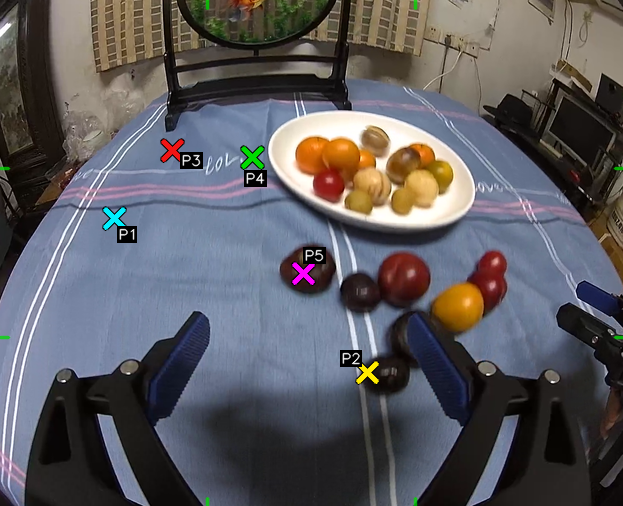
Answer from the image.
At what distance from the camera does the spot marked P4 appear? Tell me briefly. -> The depth is 12.3 inches.
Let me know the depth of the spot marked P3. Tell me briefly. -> I'd say 12.9 inches.
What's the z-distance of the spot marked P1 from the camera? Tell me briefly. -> The camera is 9.0 inches from the spot marked P1.
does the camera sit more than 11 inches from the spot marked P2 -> No
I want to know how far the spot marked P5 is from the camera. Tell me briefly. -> Estimated at 7.6 inches.
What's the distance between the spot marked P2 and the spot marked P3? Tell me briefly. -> I get 14.8 inches.
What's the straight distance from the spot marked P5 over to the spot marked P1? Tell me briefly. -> 8.7 inches
